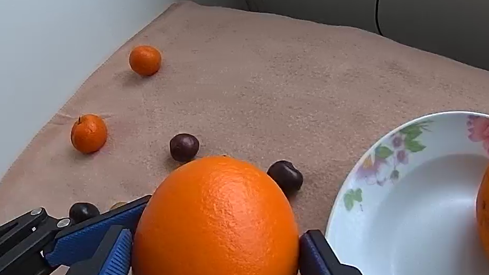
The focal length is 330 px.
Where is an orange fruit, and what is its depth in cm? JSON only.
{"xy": [217, 230], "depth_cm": 9.9}
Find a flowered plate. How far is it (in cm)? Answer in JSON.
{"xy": [402, 220], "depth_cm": 17.1}
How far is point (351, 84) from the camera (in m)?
0.252
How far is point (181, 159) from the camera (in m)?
0.272
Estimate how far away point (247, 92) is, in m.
0.293
